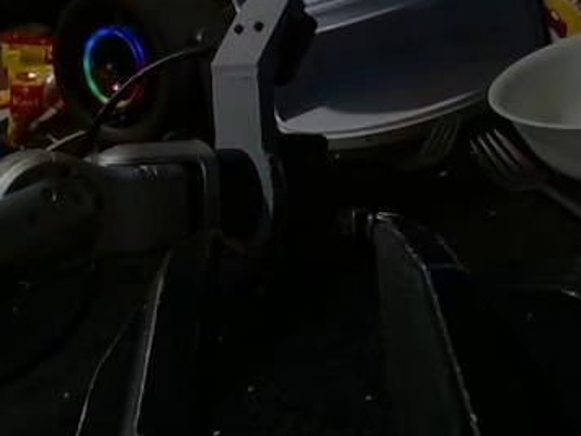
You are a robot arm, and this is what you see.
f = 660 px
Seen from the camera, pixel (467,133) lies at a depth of 45.1 cm.
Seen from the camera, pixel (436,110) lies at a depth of 46.1 cm.
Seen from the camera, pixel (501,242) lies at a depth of 32.7 cm.
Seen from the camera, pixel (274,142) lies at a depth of 33.3 cm.
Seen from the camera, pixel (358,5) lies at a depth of 41.0 cm.
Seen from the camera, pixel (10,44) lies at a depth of 98.6 cm.
